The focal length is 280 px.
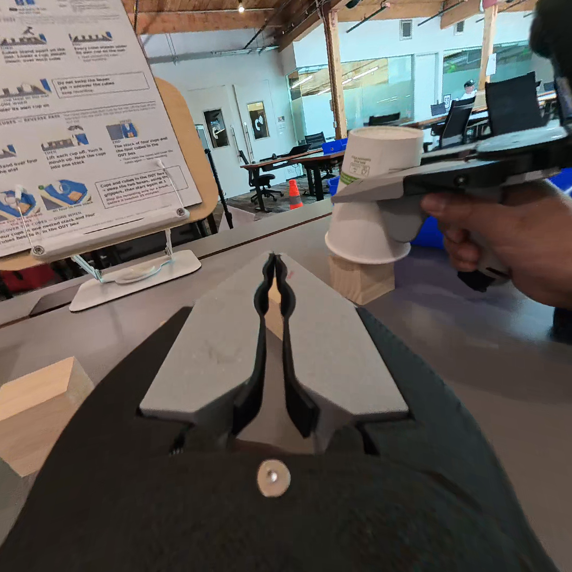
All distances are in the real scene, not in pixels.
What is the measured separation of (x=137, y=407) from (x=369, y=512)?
51mm

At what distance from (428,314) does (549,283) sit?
9.4 centimetres

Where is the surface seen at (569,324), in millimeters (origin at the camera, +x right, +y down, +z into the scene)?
(210, 28, 219)

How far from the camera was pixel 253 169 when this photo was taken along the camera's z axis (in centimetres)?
457.1

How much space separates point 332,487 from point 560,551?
15.0cm

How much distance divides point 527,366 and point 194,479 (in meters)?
0.24

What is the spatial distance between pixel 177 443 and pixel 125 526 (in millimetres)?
16

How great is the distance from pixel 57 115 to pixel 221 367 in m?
0.51

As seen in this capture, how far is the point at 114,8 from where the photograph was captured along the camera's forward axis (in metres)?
0.43

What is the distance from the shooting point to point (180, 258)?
23.15 inches

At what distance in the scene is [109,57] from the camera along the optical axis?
0.42 meters

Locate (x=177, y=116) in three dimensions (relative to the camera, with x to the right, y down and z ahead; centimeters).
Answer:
(-17.9, -27.9, 45.4)

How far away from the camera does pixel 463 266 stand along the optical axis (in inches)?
9.94

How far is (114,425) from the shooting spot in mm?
61

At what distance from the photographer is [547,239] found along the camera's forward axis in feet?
0.64

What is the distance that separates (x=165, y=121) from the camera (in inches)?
17.48

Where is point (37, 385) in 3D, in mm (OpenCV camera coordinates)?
(-187, 74, 206)

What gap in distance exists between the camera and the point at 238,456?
0.05 m
